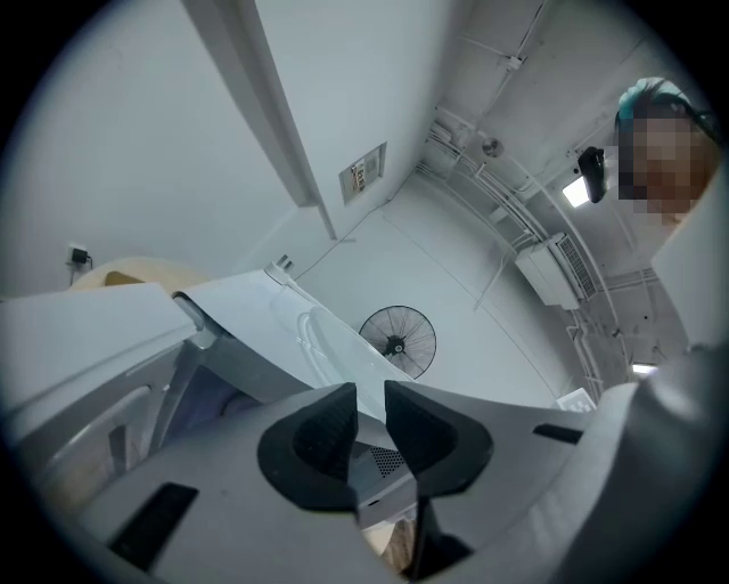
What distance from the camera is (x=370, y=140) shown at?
3.320 ft

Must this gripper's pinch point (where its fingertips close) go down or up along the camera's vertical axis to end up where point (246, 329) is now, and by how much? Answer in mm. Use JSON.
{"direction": "up", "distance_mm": 32}

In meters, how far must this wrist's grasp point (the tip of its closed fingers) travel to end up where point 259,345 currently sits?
0.078

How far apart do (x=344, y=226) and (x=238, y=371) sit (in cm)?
185.6

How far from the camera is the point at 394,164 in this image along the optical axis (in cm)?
151.6

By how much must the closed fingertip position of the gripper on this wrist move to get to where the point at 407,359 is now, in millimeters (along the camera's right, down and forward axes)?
(394, 596, 1507)

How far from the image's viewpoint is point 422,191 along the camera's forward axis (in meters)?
2.011

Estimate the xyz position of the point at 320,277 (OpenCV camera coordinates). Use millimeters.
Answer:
(-506, -184, 1839)

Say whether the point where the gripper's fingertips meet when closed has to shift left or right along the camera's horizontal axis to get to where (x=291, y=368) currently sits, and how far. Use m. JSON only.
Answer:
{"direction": "left", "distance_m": 0.062}

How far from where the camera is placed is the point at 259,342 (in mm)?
91

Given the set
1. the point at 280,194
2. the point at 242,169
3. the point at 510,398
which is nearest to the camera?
the point at 242,169

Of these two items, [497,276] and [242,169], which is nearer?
[242,169]

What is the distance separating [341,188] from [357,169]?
0.210 metres

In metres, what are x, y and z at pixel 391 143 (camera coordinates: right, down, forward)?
(0.212, -1.312, 1.191)

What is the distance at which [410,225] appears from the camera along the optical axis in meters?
1.961

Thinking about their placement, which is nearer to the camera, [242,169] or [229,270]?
[242,169]

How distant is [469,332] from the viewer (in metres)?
1.822

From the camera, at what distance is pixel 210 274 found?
94.6 cm

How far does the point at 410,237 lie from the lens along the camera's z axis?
1.941m

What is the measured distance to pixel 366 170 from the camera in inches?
52.05

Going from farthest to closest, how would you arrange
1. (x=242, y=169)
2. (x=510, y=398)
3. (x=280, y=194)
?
1. (x=510, y=398)
2. (x=280, y=194)
3. (x=242, y=169)

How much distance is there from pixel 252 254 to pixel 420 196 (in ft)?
6.700

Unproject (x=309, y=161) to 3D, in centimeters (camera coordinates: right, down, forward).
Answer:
(-32.7, -75.9, 80.5)

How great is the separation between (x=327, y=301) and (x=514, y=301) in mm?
2370

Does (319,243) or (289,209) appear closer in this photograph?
(289,209)

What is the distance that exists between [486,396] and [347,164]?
112.77 inches

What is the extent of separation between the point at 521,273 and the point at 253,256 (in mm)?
3097
